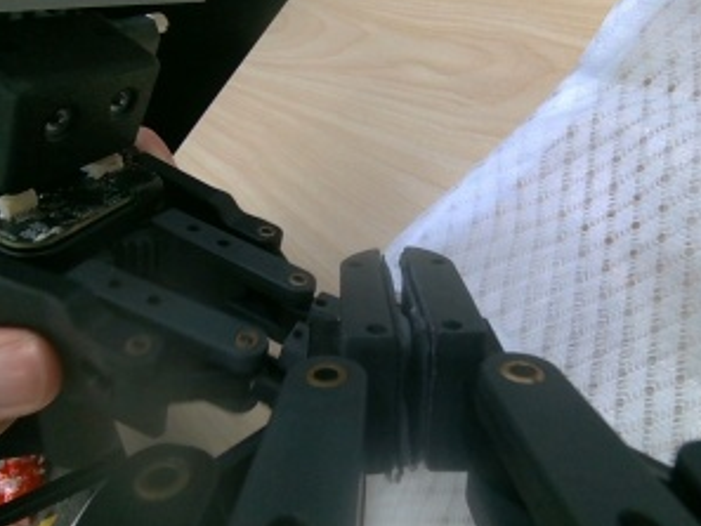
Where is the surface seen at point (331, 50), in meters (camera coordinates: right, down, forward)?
(-0.011, -0.124, 0.298)

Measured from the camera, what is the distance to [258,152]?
0.984 feet

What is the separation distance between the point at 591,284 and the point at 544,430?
0.316 feet

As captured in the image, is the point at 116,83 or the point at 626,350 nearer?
the point at 116,83

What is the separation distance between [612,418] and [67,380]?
129mm

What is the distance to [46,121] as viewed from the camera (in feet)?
0.278

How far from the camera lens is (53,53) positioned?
86 mm

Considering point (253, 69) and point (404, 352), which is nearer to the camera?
point (404, 352)

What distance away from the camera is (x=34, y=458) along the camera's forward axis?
4.426 ft

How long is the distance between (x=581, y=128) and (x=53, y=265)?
0.536ft

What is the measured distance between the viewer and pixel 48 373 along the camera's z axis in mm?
86

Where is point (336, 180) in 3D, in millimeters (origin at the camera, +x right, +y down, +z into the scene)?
(-7, -40, 246)

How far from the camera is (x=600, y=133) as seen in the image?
169mm

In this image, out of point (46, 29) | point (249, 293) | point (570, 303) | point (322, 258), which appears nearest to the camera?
point (46, 29)

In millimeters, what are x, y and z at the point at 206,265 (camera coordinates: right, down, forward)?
(-31, 0, 112)

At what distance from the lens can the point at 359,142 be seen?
248 mm

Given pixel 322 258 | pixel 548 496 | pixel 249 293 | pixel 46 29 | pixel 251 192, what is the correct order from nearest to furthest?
pixel 548 496 < pixel 46 29 < pixel 249 293 < pixel 322 258 < pixel 251 192

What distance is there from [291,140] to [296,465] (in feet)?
0.793

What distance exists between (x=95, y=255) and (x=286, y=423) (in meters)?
0.054

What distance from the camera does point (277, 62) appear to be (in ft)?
1.092

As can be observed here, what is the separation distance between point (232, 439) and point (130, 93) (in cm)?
16.1

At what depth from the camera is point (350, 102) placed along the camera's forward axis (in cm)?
26.6

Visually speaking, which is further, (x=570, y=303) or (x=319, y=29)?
(x=319, y=29)
